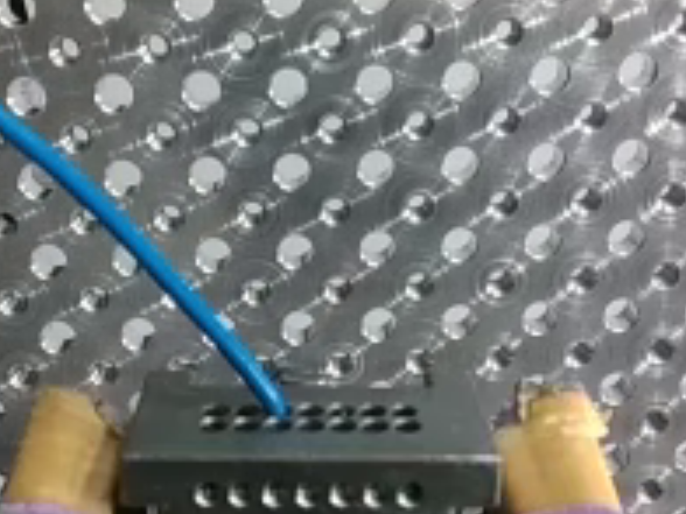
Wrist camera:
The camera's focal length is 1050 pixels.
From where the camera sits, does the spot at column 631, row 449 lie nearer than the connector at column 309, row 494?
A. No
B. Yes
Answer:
A
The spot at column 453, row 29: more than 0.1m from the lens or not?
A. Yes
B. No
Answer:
A
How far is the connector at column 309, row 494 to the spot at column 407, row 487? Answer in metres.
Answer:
0.010m
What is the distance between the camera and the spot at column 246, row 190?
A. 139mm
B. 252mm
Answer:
B
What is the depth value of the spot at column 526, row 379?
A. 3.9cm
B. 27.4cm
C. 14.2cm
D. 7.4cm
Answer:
B
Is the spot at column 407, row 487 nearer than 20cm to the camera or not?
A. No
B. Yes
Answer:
B
